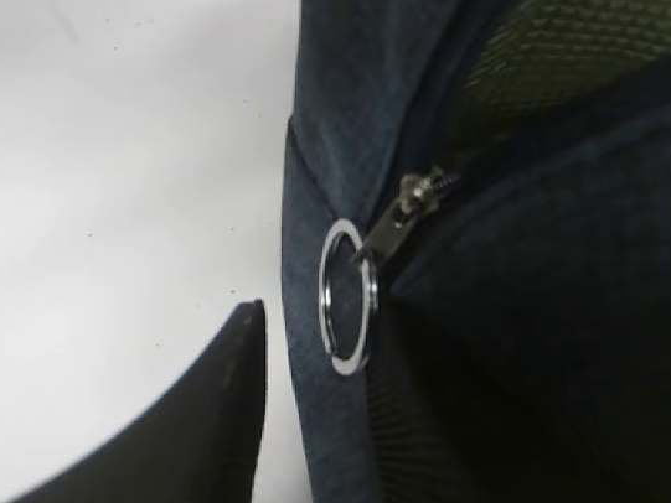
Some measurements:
Question: From where the camera stands, is point x=189, y=19 or point x=88, y=317 closer?
Answer: Point x=88, y=317 is the nearer one.

Question: What's the distance from my viewpoint to point x=112, y=260, in inches?
Answer: About 9.2 in from the camera.

Question: Give me the depth of point x=94, y=240. Answer in inches.
Answer: Looks like 9.4 in.

Question: Is distance camera to point x=174, y=24 smaller than 6.4 in? Write 1 for yes and 0 for no.
Answer: 0

